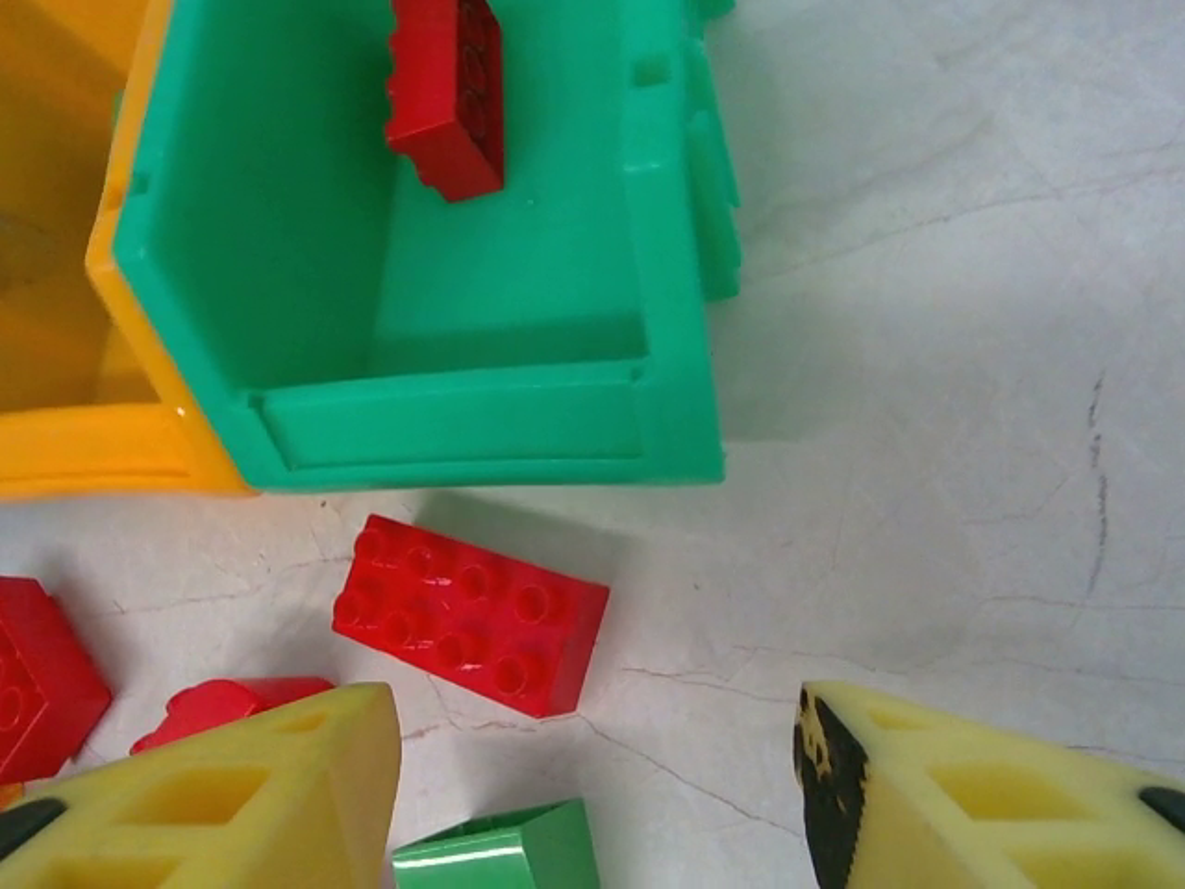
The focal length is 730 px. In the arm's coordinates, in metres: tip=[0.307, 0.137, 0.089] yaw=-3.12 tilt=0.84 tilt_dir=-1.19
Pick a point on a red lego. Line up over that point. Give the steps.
Red lego: at (450, 93)
Spot straight below the gripper: (722, 704)
Gap right in the picture ≈ -0.056 m
Gap up in the picture ≈ 0.155 m
Picture right, in the arm's axes = (cos(yaw), sin(yaw)) = (cos(-3.12), sin(-3.12)) = (-1.000, -0.022)
Picture up, in the arm's axes = (-sin(yaw), cos(yaw)) = (0.022, -1.000)
Move = gap right × picture right + gap up × picture up = -0.056 × (-1.000, -0.022) + 0.155 × (0.022, -1.000) = (0.059, -0.154) m
Goal = tip + move = (0.307, 0.137) + (0.059, -0.154) = (0.366, -0.017) m
Length of the move = √(0.059² + (-0.154)²) = 0.165 m
Already lined up (within 0.02 m)? 0.165 ≥ 0.02, so no
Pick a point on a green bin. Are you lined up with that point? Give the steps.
Green bin: at (676, 241)
Spot straight below the gripper: (722, 704)
Gap right in the picture ≈ 0.012 m (as if seen from straight overhead; perspective puts the point's pixel left of the landing spot)
Gap up in the picture ≈ 0.074 m
Picture right, in the arm's axes = (cos(yaw), sin(yaw)) = (cos(-3.12), sin(-3.12)) = (-1.000, -0.022)
Picture up, in the arm's axes = (-sin(yaw), cos(yaw)) = (0.022, -1.000)
Move = gap right × picture right + gap up × picture up = 0.012 × (-1.000, -0.022) + 0.074 × (0.022, -1.000) = (-0.010, -0.074) m
Goal = tip + move = (0.307, 0.137) + (-0.010, -0.074) = (0.297, 0.063) m
Length of the move = √((-0.010)² + (-0.074)²) = 0.075 m
Lined up (within 0.02 m)? 0.075 ≥ 0.02, so no
